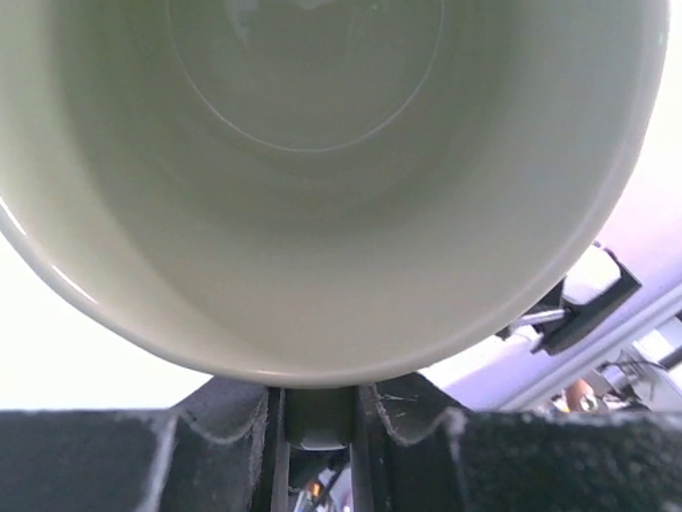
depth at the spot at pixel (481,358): 58.9 cm
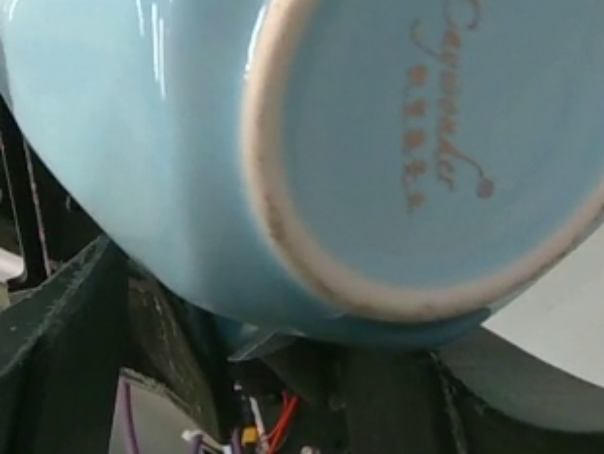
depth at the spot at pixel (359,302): 9.1 cm
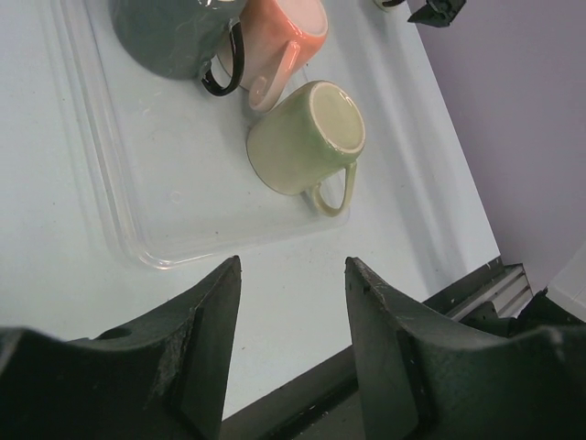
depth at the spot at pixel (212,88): 33.7 cm
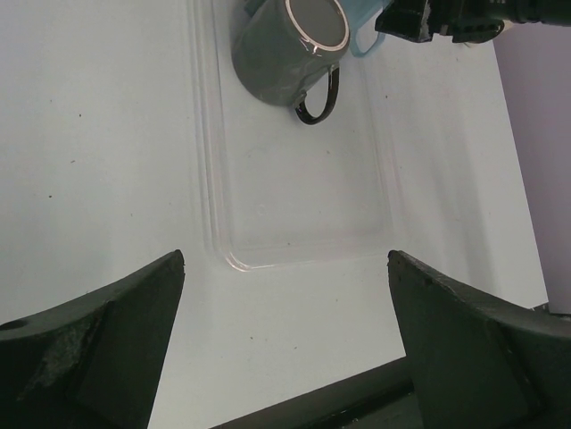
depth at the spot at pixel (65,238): 24.6 cm
